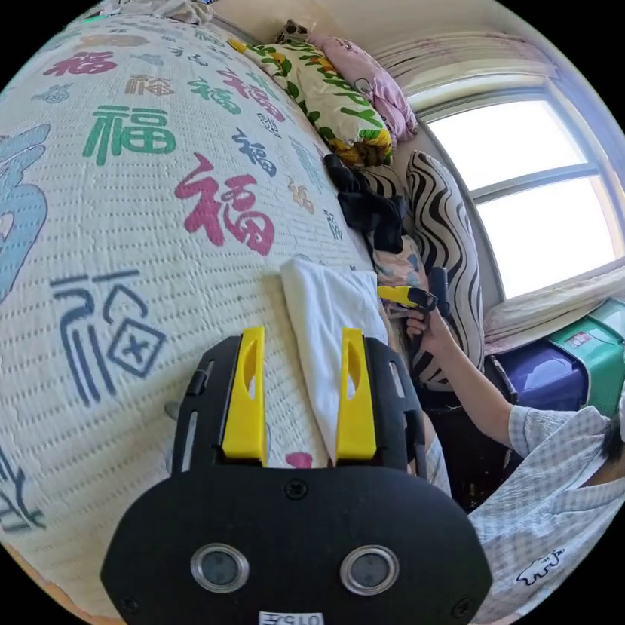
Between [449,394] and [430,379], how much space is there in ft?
0.485

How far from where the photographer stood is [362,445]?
62mm

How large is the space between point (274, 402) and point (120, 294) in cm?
16.3

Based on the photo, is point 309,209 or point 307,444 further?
point 309,209

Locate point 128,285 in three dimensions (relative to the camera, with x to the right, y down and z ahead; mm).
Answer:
(-128, -21, 114)

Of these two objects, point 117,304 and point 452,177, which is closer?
point 117,304

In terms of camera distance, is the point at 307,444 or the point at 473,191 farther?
the point at 473,191

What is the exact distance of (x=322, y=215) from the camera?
43.1cm

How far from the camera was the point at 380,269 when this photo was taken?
26.39 inches

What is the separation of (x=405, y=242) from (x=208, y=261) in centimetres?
74.1

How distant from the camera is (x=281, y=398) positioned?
20.3 cm

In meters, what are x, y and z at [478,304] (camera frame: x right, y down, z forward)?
(0.675, -0.039, 0.716)

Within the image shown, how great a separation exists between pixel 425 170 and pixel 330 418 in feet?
3.800

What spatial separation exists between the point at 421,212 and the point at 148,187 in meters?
0.991

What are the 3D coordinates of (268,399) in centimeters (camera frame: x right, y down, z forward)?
(-4.1, 8.3, 18.8)

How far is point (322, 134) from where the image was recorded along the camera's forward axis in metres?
0.787

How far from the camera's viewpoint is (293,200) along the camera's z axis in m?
0.345

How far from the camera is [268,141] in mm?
339

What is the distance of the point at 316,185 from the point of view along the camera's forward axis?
0.463 m

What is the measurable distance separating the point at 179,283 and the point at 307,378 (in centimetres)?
16.7

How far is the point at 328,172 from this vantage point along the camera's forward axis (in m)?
0.607

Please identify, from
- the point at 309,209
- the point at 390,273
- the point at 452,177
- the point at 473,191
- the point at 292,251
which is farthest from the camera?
the point at 473,191

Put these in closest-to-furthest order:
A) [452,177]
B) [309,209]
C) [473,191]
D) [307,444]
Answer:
[307,444], [309,209], [452,177], [473,191]
